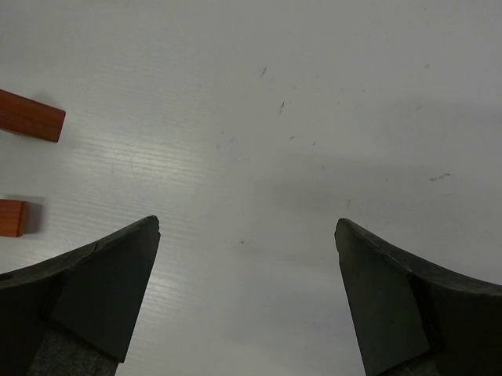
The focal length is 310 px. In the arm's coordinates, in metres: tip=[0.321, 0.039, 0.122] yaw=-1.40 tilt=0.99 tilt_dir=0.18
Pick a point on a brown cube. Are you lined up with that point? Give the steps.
Brown cube: at (12, 211)
Where the gripper would land if it went straight down: (255, 223)
Offset right in the picture ≈ -0.196 m
Offset up in the picture ≈ 0.009 m
Picture right, in the arm's axes = (cos(yaw), sin(yaw)) = (cos(-1.40), sin(-1.40)) = (0.170, -0.985)
Picture up, in the arm's axes = (-sin(yaw), cos(yaw)) = (0.985, 0.170)
Move = offset right × picture right + offset up × picture up = -0.196 × (0.170, -0.985) + 0.009 × (0.985, 0.170) = (-0.024, 0.195) m
Target = tip + move = (0.321, 0.039) + (-0.024, 0.195) = (0.297, 0.234) m
Distance to move = √((-0.024)² + 0.195²) = 0.196 m
Lined up (within 0.02 m)? 0.196 ≥ 0.02, so no
